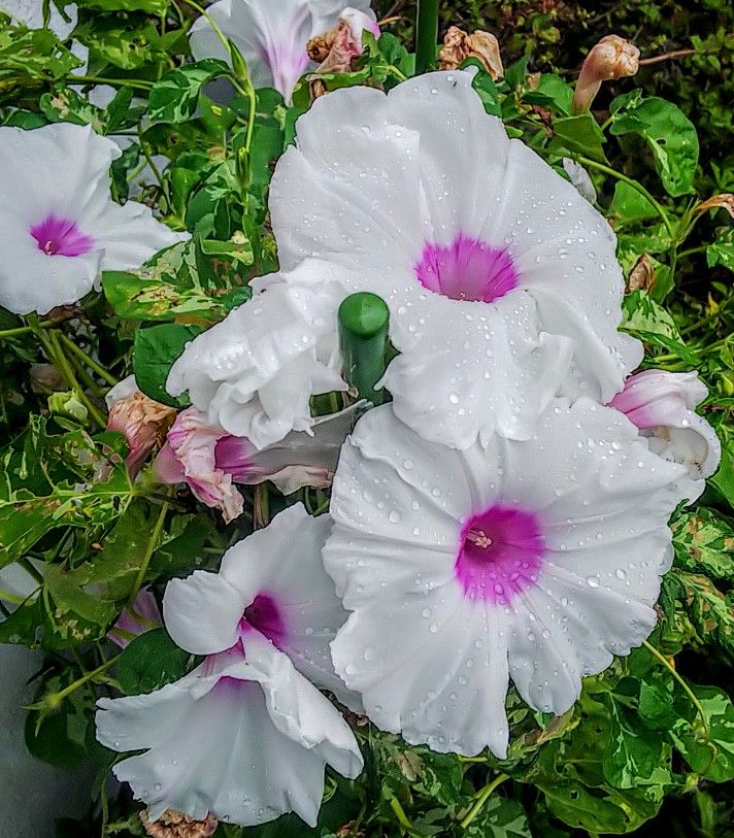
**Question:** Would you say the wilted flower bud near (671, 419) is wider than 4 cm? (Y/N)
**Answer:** N

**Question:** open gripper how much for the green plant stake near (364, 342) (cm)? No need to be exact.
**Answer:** Approximately 1 cm

